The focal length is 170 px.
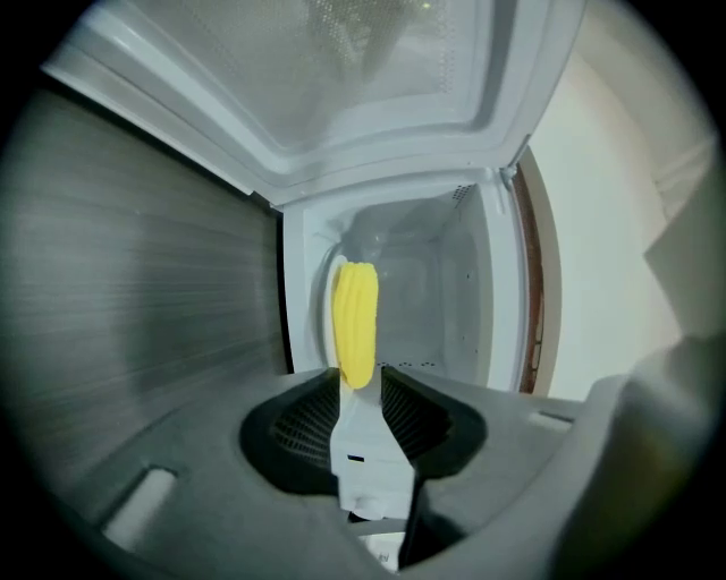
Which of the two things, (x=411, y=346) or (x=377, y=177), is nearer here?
(x=377, y=177)

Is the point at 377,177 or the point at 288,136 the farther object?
the point at 377,177

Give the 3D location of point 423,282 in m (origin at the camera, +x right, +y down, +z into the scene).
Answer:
(0.143, -0.014, 0.395)

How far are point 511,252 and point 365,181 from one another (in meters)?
0.15

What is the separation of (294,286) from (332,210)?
0.09 metres

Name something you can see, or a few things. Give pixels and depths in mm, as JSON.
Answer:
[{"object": "corn", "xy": [354, 323], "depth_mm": 184}]

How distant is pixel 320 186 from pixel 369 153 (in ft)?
0.18

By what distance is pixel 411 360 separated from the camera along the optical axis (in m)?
0.41

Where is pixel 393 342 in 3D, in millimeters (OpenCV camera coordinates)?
(75, 137, 417)

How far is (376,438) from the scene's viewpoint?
171 millimetres

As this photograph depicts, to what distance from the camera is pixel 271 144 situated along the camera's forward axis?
0.09 metres

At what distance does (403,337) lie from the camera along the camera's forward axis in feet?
1.35

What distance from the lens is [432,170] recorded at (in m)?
0.12

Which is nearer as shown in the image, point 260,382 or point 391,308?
point 260,382

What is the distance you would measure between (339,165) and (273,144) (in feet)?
0.18

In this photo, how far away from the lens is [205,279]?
0.10m

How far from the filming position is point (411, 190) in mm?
153

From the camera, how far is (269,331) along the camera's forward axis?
0.519 feet
